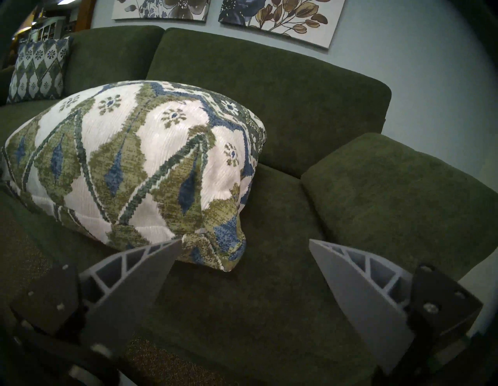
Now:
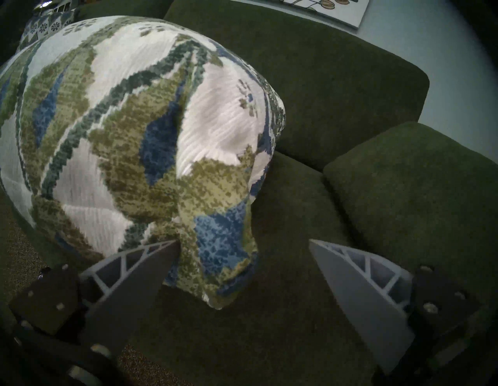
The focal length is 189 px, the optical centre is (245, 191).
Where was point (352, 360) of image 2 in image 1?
[324, 314]
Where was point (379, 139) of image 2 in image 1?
[341, 151]
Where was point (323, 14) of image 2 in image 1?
[296, 38]
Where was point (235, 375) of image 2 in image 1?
[239, 327]
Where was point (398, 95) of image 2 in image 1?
[361, 110]
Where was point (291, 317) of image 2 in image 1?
[275, 282]
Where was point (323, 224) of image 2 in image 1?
[298, 220]
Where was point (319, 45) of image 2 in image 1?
[291, 74]
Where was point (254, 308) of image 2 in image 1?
[248, 277]
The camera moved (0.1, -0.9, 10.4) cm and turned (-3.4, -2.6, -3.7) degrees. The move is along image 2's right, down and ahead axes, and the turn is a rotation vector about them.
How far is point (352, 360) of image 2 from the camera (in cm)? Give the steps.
In image 1: (324, 314)
Lens distortion: too large to triangulate
Estimated depth ≈ 17.3 cm
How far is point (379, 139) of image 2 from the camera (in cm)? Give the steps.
In image 1: (341, 151)
Lens distortion: too large to triangulate
Estimated depth ≈ 39.4 cm
